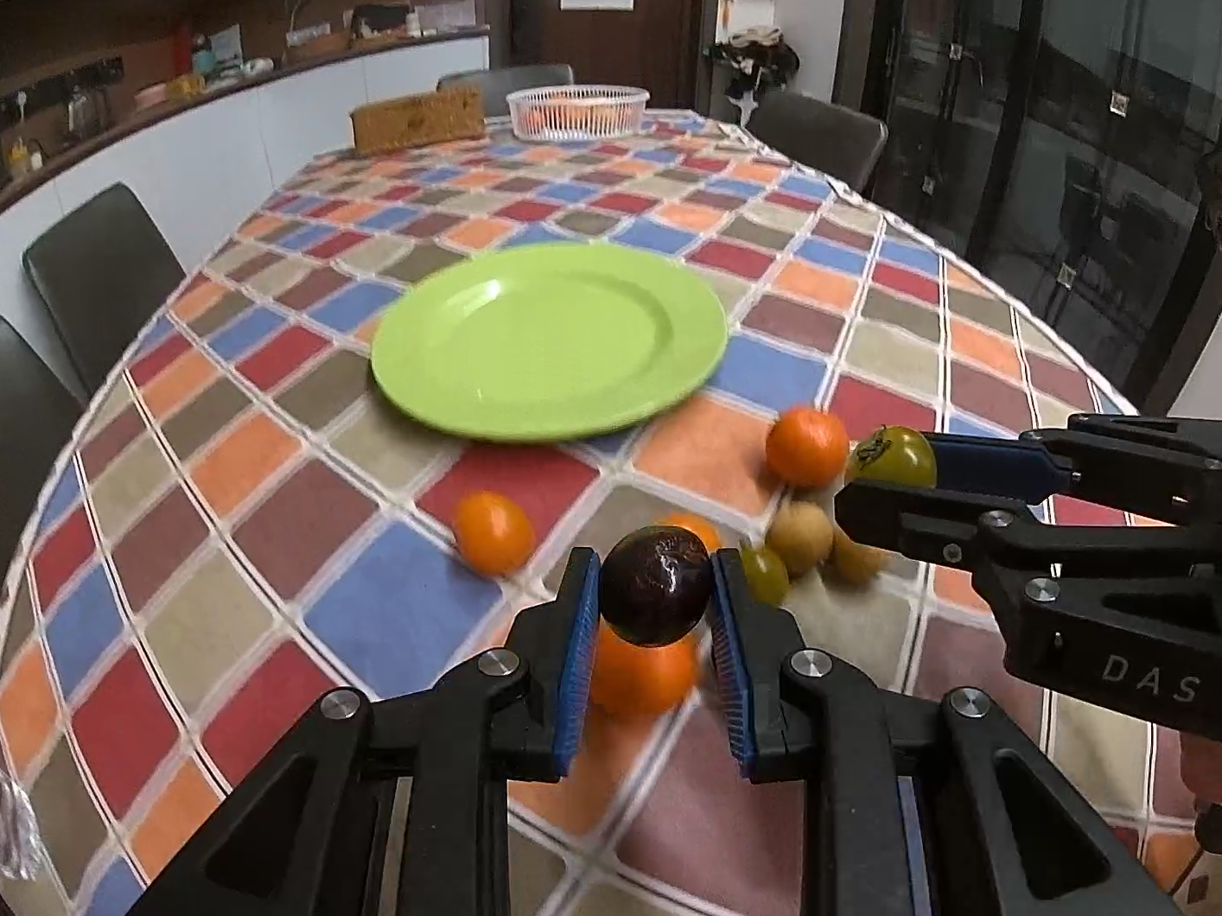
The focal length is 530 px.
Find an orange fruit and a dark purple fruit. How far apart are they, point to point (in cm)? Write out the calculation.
Orange fruit: at (493, 534), depth ≈ 19.2 cm
Dark purple fruit: at (657, 576), depth ≈ 11.0 cm
Difference across the image ≈ 6.2 cm
Depth difference = 19.2 − 11.0 = 8.2 cm
Distance = √(difference across the image² + depth difference²) = √(6.2² + 8.2²) = 10.3 cm
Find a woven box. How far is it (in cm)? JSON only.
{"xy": [435, 117], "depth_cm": 79.2}
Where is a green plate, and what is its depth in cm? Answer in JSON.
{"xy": [537, 343], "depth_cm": 32.1}
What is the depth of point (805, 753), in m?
0.067
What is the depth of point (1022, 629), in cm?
7.4
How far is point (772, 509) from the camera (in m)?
0.238
